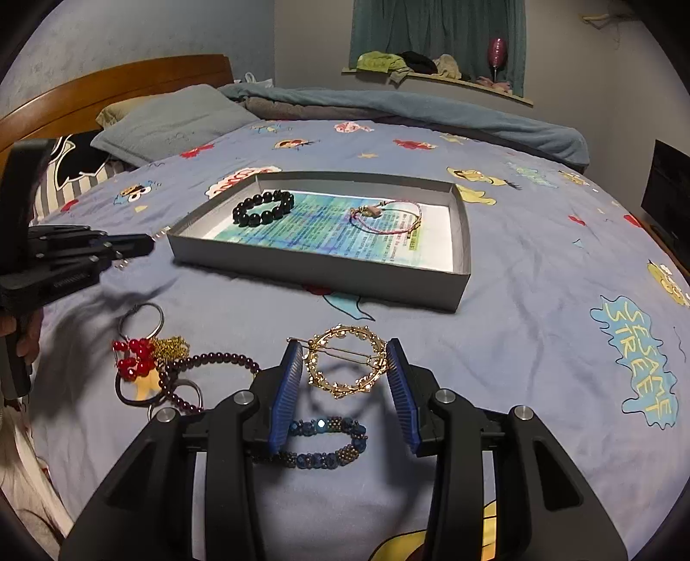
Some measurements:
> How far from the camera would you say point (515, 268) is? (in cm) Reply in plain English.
Estimated at 22.1 centimeters.
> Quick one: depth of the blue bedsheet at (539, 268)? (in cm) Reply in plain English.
The depth is 22.0 centimeters.
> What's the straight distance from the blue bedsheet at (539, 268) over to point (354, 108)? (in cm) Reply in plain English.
That's roughly 105.7 centimeters.
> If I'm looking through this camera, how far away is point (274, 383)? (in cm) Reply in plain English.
8.5 centimeters from the camera.
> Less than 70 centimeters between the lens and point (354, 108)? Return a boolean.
false
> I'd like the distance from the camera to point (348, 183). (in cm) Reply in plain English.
Its depth is about 34.2 centimeters.
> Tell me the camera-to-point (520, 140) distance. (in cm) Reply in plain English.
Close to 78.0 centimeters.
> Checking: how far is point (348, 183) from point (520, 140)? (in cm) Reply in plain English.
Somewhere around 95.3 centimeters.
